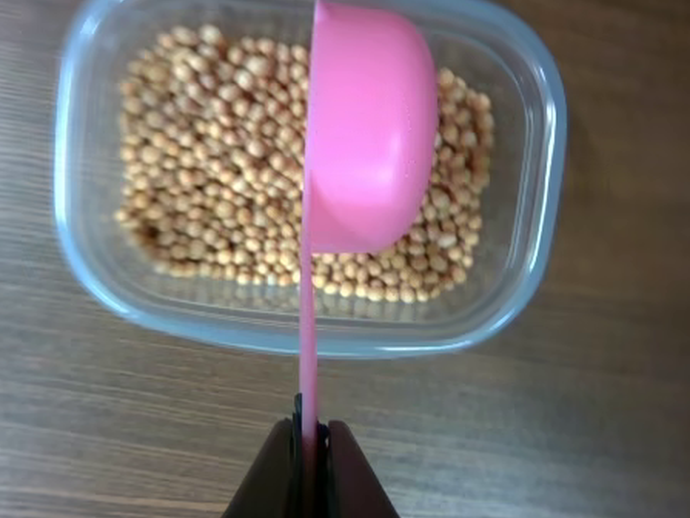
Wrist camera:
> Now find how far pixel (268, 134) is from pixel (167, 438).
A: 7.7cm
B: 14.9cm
B
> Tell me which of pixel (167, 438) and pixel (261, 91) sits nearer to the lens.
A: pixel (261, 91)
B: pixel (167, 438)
A
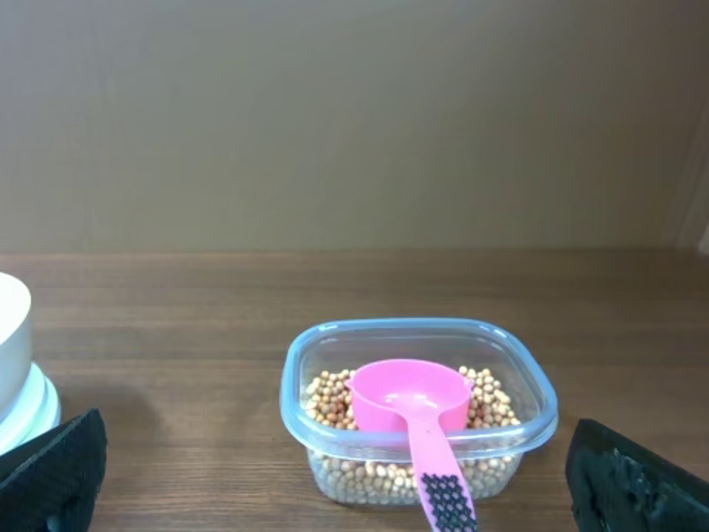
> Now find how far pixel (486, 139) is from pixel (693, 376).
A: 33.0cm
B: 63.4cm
A
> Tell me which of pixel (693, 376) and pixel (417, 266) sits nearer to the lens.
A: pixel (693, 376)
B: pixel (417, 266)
A
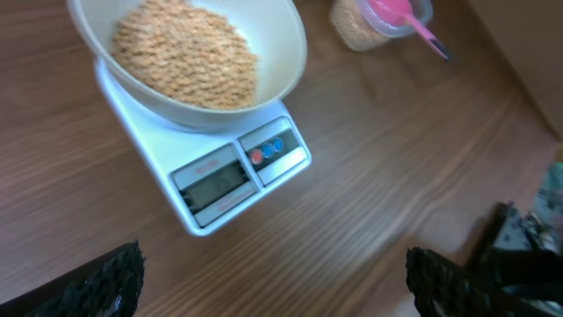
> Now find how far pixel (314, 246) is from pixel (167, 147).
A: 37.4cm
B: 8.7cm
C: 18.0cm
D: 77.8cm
C
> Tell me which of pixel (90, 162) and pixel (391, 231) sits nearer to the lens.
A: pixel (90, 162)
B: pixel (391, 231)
A
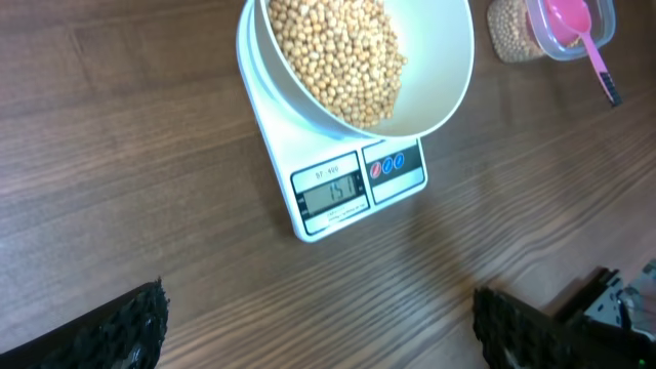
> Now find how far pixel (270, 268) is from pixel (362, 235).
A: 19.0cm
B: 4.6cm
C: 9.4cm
C
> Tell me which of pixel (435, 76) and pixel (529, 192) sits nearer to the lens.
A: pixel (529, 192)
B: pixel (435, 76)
B
